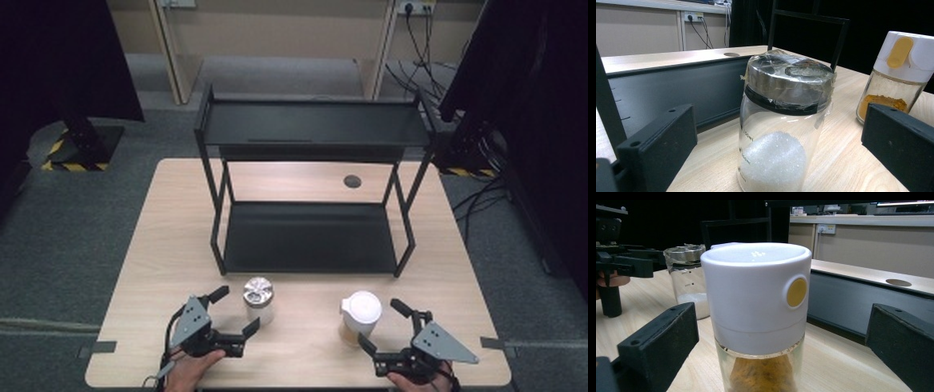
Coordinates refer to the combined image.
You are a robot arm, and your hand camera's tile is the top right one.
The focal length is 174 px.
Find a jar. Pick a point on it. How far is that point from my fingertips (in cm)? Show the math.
Where the fingertips would meet: at (779, 107), depth ≈ 11.4 cm
Jar: at (783, 120), depth ≈ 10.4 cm
Ahead = object depth - fingertip depth = 10.4 - 11.4 = -1.0 cm
Right of the fingertips ≈ 0.2 cm
Down from the fingertips ≈ 0.7 cm
Distance = sqrt(ahead^2 + right^2 + down^2) = sqrt((-1.0)^2 + 0.2^2 + 0.7^2) = 1.2 cm
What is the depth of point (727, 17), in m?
1.789
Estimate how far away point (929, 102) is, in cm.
40.1
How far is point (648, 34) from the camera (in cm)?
135.6
